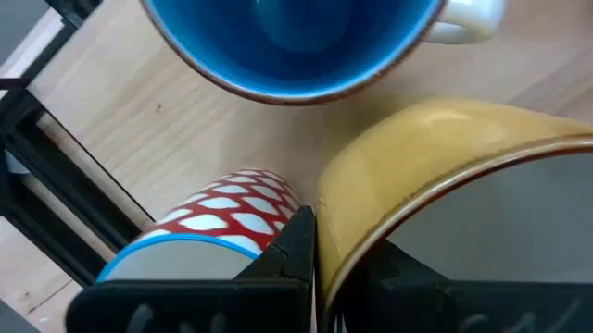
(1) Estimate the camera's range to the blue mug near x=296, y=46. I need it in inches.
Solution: 6.9 inches, roughly.
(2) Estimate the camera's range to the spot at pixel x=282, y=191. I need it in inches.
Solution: 6.7 inches, roughly.
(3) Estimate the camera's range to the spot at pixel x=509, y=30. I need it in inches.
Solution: 6.5 inches, roughly.
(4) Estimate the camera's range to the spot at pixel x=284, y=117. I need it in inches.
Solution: 7.4 inches, roughly.
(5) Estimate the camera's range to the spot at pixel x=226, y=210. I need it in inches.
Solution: 4.7 inches, roughly.
